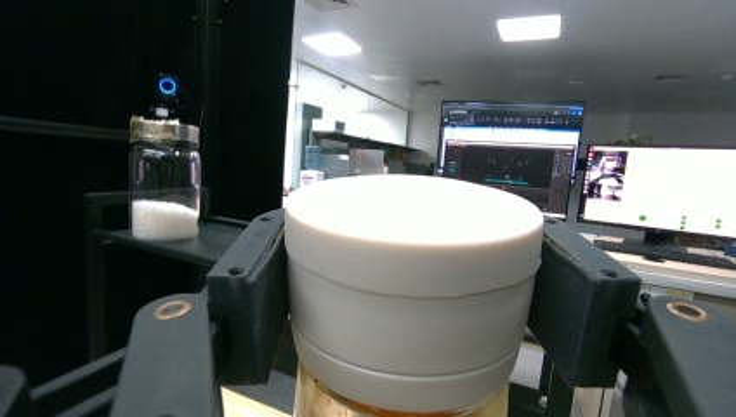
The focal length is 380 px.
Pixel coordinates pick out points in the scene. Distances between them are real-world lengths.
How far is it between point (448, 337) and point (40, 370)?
4.768 feet

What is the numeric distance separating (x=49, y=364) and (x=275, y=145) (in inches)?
38.22

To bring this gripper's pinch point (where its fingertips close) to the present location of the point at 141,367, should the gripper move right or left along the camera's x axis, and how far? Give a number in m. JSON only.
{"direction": "left", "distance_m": 0.043}

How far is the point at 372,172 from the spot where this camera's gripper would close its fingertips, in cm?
456.8

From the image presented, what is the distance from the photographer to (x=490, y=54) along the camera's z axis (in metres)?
4.051

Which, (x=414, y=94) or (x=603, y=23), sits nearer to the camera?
(x=603, y=23)

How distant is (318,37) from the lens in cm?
404.6

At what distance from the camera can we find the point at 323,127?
15.977 feet

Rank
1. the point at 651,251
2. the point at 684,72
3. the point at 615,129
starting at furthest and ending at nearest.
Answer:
the point at 615,129, the point at 684,72, the point at 651,251

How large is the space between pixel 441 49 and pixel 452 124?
810mm

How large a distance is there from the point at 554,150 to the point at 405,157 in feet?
13.660

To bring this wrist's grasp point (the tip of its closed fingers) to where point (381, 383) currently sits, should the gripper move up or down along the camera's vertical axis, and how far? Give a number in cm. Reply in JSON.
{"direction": "down", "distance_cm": 2.7}

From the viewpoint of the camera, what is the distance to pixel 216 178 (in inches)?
57.34

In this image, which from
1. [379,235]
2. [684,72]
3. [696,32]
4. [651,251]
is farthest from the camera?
[684,72]

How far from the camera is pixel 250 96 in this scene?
1436 mm

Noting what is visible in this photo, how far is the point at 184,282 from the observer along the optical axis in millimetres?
1463

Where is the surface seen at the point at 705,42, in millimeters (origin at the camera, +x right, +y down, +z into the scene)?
(2945, -1447, 3279)

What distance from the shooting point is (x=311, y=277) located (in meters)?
0.075

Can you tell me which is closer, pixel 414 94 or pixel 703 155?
pixel 703 155

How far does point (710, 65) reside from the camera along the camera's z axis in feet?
11.925

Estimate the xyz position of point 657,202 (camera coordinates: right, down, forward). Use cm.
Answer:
(118.5, -2.6, 153.5)

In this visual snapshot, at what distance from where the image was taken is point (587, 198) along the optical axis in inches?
66.77

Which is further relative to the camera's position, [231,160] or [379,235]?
[231,160]

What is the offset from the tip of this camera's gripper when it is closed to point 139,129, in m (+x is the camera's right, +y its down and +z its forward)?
(-0.196, -0.072, 0.197)

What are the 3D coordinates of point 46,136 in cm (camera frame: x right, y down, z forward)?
(-86.9, -19.5, 101.3)

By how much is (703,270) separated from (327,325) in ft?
5.258

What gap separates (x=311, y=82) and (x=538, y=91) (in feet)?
9.506
